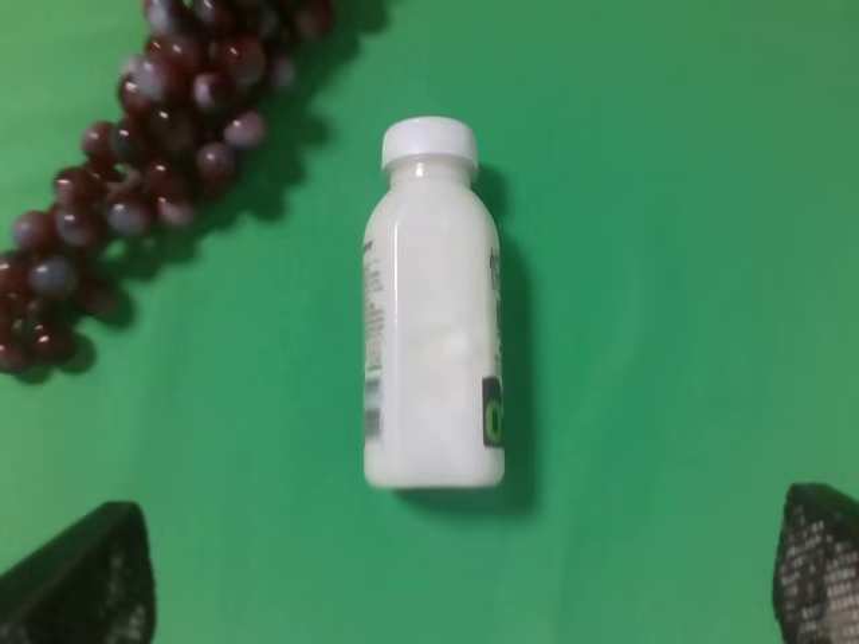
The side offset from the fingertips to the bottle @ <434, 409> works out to 1 mm to the left.
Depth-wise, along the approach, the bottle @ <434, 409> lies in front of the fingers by 172 mm.
